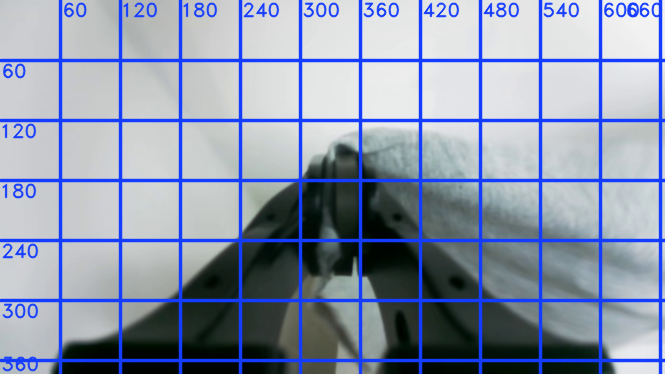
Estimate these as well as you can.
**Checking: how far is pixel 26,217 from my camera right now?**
0.243 m

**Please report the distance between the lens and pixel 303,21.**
0.299 m

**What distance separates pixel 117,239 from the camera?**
0.301 m

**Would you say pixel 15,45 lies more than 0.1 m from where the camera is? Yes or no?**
Yes

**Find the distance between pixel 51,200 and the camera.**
0.258 m

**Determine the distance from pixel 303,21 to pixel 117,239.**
0.308 m

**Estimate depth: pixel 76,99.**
0.276 m

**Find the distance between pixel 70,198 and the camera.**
0.269 m

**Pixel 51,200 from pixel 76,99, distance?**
0.101 m

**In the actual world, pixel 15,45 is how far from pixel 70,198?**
0.141 m

